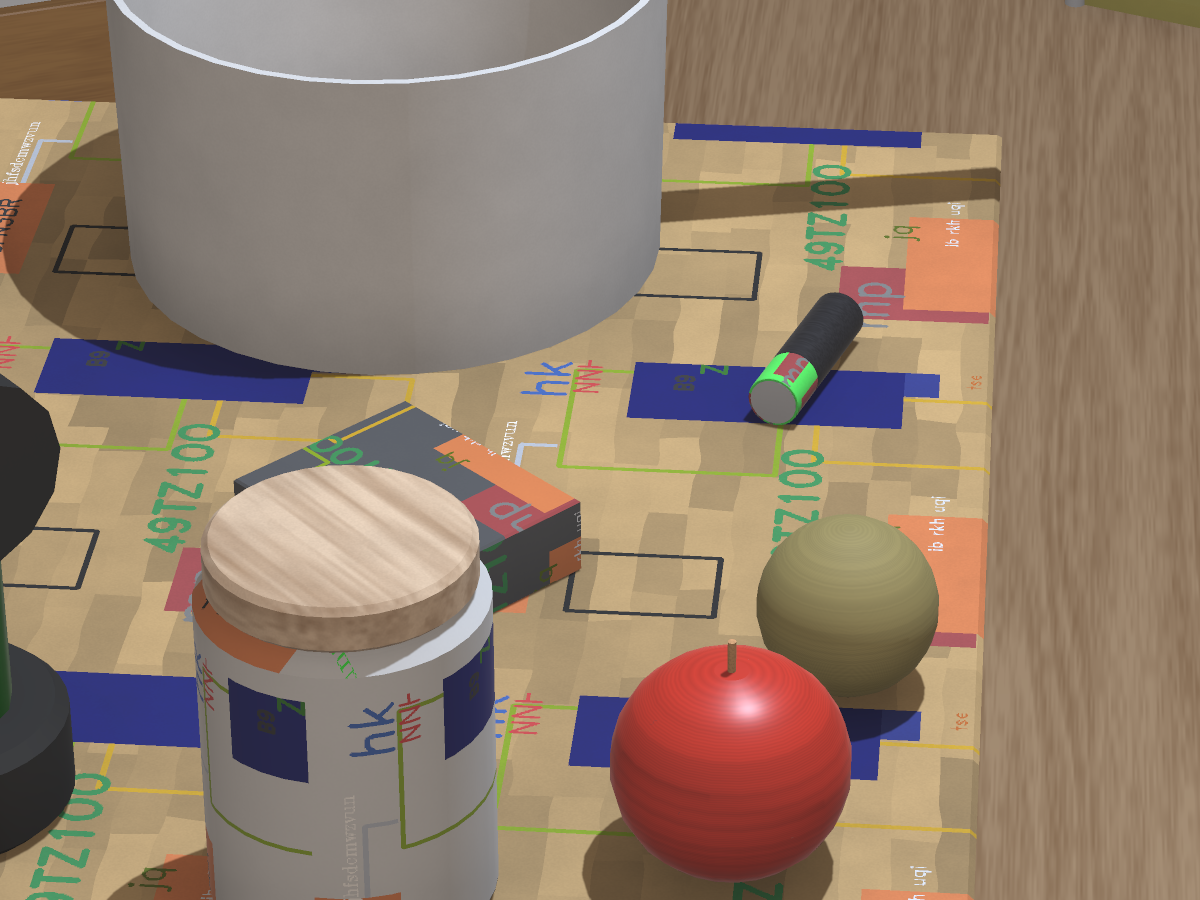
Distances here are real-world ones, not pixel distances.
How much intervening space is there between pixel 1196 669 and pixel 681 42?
0.832 meters

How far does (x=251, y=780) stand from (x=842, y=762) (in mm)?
174

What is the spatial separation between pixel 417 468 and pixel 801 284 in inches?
8.51

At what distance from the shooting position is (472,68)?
1755 mm

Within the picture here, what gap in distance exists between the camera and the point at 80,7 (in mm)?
3020

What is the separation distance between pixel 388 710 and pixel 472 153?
0.341 meters

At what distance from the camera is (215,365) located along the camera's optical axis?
5.297 ft

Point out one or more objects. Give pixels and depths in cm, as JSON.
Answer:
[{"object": "battery", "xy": [806, 358], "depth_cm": 158.2}, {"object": "ball", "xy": [849, 603], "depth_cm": 140.2}]

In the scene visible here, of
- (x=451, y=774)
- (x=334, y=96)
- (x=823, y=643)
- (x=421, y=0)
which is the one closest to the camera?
(x=451, y=774)

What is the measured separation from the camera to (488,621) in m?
1.294

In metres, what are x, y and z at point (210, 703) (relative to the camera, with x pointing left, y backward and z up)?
(0.109, -1.294, -0.071)

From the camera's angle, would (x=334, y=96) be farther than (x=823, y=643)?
Yes

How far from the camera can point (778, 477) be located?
1549 millimetres

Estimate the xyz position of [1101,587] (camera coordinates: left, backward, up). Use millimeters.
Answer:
(-287, -2638, -79)

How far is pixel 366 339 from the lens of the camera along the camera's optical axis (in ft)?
5.251

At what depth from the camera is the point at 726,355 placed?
1.618 meters

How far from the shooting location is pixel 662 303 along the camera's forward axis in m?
1.650

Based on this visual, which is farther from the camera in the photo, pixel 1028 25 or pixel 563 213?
pixel 1028 25
